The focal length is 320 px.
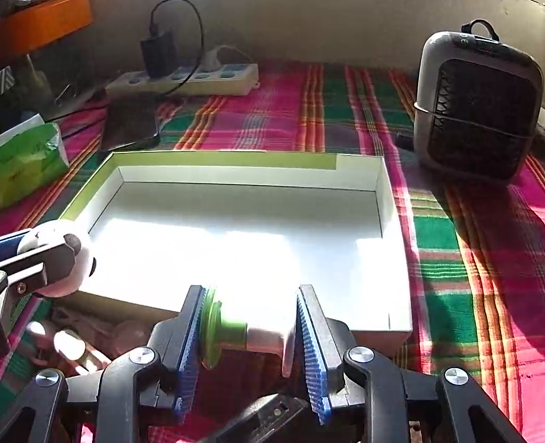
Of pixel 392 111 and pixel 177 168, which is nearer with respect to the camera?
pixel 177 168

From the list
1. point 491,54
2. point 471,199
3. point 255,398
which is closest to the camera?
point 255,398

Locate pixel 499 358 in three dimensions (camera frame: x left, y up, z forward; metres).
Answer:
(-0.144, -0.086, 0.152)

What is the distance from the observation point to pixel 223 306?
0.350 feet

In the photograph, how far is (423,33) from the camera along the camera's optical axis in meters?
0.432

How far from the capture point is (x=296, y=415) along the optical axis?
0.427 ft

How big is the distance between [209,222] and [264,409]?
15.2cm

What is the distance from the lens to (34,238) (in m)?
0.136

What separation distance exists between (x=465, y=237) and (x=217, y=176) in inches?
8.41

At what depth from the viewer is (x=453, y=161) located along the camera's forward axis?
255 mm

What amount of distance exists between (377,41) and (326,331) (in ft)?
1.729

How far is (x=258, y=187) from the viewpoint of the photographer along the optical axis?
273 mm

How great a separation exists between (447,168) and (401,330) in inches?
7.29

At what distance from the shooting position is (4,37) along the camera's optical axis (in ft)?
1.086

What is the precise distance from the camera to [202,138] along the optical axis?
1.122ft

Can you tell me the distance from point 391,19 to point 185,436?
0.587m

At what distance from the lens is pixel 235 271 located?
21.4 centimetres

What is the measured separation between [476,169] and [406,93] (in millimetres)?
224

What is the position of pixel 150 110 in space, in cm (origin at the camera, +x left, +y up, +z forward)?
(16.1, 14.8, 38.9)

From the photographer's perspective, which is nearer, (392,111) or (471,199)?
(471,199)

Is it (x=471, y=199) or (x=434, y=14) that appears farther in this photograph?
(x=434, y=14)

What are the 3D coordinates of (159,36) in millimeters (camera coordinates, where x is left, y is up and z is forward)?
(168, 283, 411)

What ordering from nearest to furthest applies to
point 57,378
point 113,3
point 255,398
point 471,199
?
point 57,378, point 255,398, point 471,199, point 113,3
